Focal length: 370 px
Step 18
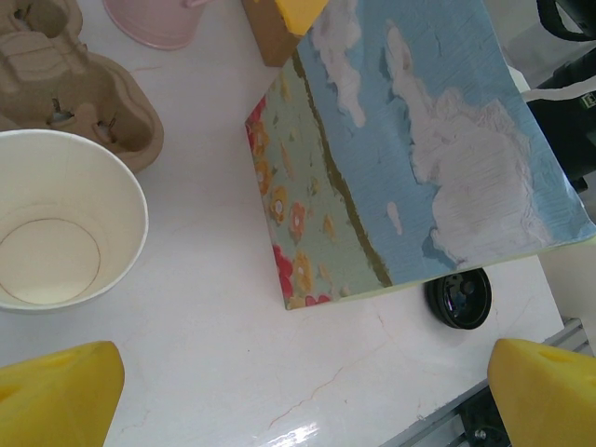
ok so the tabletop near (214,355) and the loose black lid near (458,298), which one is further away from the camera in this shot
the loose black lid
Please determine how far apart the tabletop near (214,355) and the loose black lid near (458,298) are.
approx. 329 millimetres
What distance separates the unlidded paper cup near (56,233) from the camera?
approx. 257 millimetres
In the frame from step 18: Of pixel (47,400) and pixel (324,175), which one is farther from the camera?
pixel (324,175)
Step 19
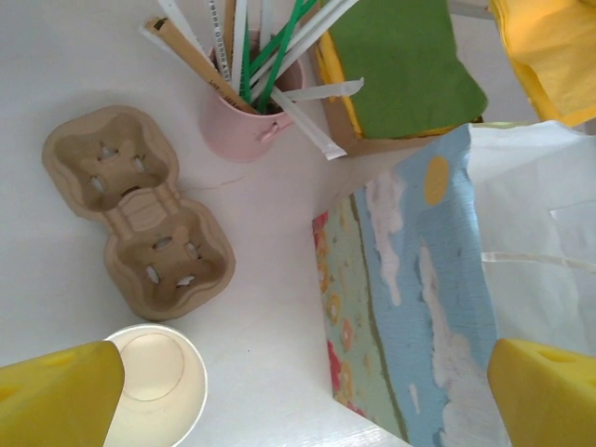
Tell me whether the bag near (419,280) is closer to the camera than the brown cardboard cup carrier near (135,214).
yep
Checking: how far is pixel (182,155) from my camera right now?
approx. 417 millimetres
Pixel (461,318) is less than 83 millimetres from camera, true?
nope
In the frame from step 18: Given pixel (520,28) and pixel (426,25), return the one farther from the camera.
pixel (520,28)
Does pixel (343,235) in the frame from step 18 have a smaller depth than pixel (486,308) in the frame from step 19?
nope
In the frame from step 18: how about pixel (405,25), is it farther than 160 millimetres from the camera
yep
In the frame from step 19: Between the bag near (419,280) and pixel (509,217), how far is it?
approx. 125 millimetres
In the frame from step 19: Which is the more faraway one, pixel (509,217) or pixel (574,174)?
pixel (509,217)
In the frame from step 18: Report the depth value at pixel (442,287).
approx. 459 millimetres
